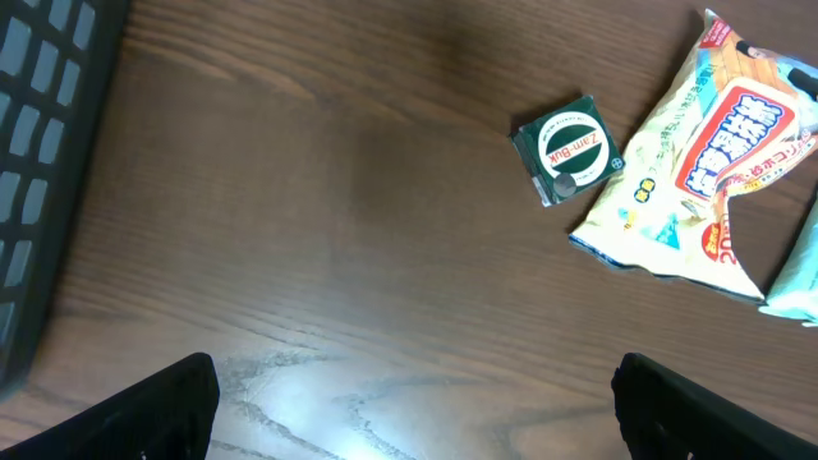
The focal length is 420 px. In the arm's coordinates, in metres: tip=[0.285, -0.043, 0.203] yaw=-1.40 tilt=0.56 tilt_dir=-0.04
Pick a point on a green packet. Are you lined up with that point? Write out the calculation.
Green packet: at (566, 146)
Spot straight below the gripper: (372, 302)
Error right in the image ≈ 0.139 m
Error up in the image ≈ 0.116 m
Image right, in the arm's axes = (cos(yaw), sin(yaw)) = (cos(-1.40), sin(-1.40)) = (0.170, -0.985)
Image up, in the arm's axes = (-sin(yaw), cos(yaw)) = (0.985, 0.170)
Move = error right × image right + error up × image up = 0.139 × (0.170, -0.985) + 0.116 × (0.985, 0.170) = (0.138, -0.117) m
Target = tip + move = (0.285, -0.043) + (0.138, -0.117) = (0.423, -0.160) m
Length of the move = √(0.138² + (-0.117)²) = 0.181 m
Lined up (within 0.02 m)? 0.181 ≥ 0.02, so no
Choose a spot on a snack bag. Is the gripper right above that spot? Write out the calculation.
Snack bag: at (725, 136)
Spot straight below the gripper: (372, 302)
Error right in the image ≈ 0.239 m
Error up in the image ≈ 0.119 m
Image right, in the arm's axes = (cos(yaw), sin(yaw)) = (cos(-1.40), sin(-1.40)) = (0.170, -0.985)
Image up, in the arm's axes = (-sin(yaw), cos(yaw)) = (0.985, 0.170)
Move = error right × image right + error up × image up = 0.239 × (0.170, -0.985) + 0.119 × (0.985, 0.170) = (0.158, -0.215) m
Target = tip + move = (0.285, -0.043) + (0.158, -0.215) = (0.443, -0.258) m
Length of the move = √(0.158² + (-0.215)²) = 0.267 m
Lined up (within 0.02 m)? 0.267 ≥ 0.02, so no
